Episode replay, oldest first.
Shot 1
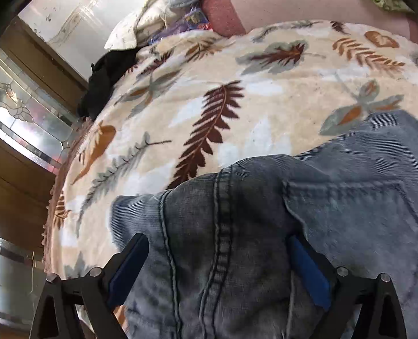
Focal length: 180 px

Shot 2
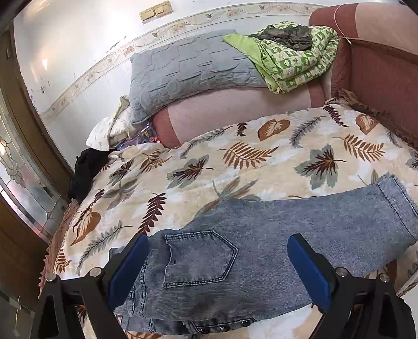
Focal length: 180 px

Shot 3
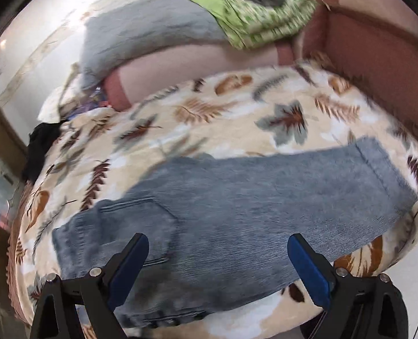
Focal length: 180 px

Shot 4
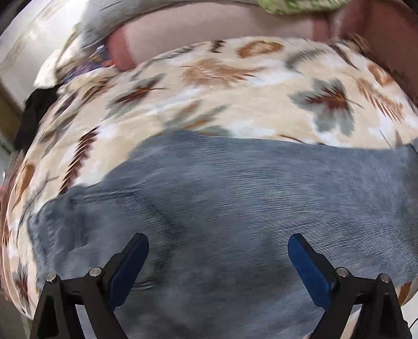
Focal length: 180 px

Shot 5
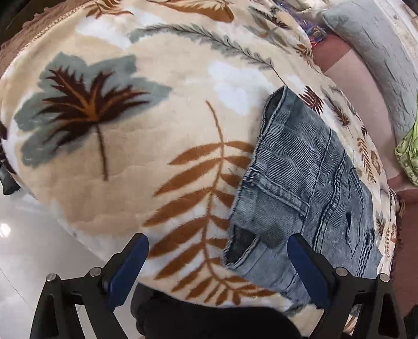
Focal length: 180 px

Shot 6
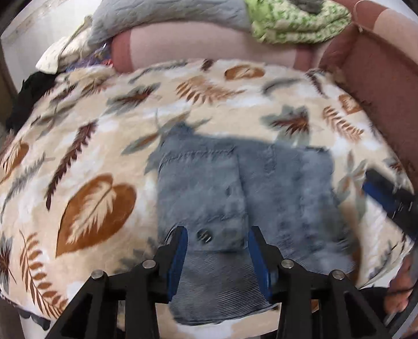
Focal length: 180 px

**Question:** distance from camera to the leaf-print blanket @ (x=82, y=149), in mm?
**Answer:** 290 mm

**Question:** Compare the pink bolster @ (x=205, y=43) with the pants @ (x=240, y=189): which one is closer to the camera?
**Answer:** the pants

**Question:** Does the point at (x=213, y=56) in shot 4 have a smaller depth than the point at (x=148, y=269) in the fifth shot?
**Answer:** no

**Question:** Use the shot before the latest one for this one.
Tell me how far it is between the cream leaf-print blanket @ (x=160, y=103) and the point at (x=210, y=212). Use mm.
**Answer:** 98 mm

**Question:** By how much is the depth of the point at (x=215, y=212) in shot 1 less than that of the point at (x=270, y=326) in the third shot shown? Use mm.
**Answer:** 45 mm

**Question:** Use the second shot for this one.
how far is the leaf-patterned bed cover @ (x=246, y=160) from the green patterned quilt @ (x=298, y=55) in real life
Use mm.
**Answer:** 476 mm

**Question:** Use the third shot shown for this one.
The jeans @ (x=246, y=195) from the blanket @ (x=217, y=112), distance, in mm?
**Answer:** 258 mm

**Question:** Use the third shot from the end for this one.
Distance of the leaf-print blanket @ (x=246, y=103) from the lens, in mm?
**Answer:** 254 mm

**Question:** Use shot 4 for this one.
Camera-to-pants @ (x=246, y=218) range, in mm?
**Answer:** 146 mm

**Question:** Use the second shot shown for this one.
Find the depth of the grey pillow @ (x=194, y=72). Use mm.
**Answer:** 634 mm

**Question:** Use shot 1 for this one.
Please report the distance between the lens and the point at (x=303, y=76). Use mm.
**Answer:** 193 mm

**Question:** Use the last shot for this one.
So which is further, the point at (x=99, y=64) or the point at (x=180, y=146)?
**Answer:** the point at (x=99, y=64)

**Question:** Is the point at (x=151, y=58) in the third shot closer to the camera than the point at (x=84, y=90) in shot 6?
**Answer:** no

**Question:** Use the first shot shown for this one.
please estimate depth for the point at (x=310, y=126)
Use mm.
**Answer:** 154 mm

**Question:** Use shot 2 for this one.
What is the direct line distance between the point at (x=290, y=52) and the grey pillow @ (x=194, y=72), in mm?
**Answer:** 385 mm

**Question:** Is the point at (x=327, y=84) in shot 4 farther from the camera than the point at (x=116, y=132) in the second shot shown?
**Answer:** no

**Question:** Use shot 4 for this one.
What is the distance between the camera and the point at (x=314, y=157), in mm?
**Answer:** 168 mm

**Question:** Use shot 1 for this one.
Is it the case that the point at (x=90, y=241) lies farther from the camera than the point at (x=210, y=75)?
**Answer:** no

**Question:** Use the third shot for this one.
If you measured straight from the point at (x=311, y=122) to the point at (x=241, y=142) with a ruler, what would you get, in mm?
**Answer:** 174 mm

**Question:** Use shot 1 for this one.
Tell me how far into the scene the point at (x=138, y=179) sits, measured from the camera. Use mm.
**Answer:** 213 mm

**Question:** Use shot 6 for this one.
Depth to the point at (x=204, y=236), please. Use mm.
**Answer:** 160 mm

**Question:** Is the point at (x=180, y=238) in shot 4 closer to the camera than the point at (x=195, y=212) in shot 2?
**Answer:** yes

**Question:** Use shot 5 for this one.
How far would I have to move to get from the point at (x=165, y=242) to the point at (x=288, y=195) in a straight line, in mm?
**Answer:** 102 mm

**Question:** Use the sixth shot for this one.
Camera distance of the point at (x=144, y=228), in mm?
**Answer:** 204 mm

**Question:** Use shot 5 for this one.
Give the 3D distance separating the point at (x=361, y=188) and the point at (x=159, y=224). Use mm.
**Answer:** 290 mm

